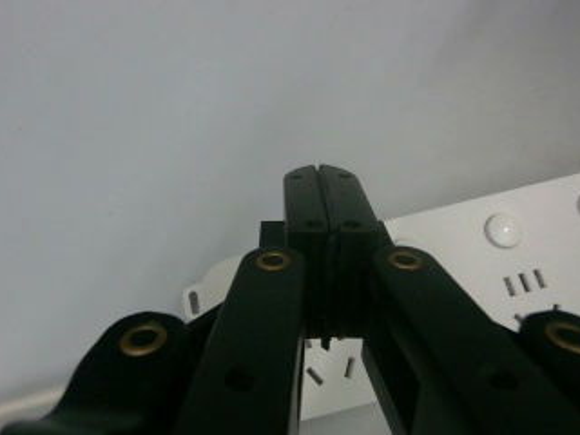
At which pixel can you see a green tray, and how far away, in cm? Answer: There isn't a green tray in this view.
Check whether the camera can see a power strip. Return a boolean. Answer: True
